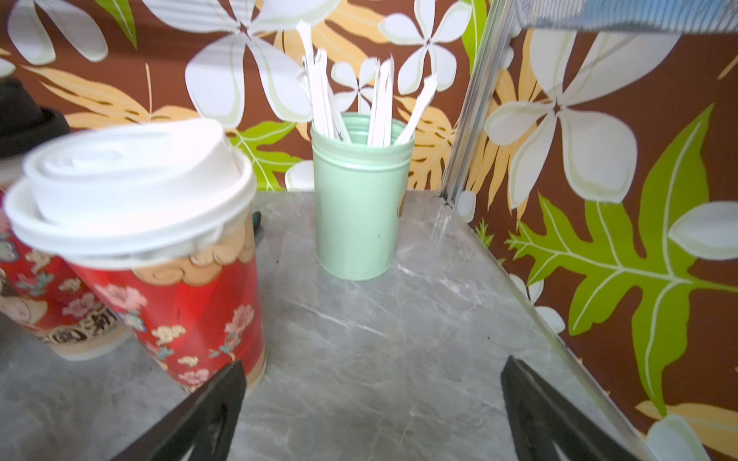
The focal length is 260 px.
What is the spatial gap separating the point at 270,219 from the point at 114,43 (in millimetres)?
289

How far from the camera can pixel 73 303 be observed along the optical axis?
0.187m

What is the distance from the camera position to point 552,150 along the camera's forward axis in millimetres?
339

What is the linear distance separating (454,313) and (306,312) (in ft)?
0.538

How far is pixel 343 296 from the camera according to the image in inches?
11.64

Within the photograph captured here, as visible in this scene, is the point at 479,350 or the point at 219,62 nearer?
the point at 479,350

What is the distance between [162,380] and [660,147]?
0.468 metres

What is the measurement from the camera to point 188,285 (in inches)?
4.70

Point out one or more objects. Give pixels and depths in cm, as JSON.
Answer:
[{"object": "white-lidded cup", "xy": [159, 247], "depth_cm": 10.2}]

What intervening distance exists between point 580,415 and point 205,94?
1.646 feet

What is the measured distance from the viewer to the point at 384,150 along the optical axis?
0.755 ft

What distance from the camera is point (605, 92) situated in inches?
10.75

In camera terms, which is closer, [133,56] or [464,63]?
[133,56]

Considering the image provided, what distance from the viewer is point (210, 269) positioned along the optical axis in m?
0.123

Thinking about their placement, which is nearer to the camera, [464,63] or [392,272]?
[392,272]

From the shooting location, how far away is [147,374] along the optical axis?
0.213 metres

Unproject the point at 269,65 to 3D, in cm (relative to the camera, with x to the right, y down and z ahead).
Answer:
(-14.6, -22.9, 38.7)

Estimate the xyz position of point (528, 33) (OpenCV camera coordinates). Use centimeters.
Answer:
(23.1, -26.3, 37.1)
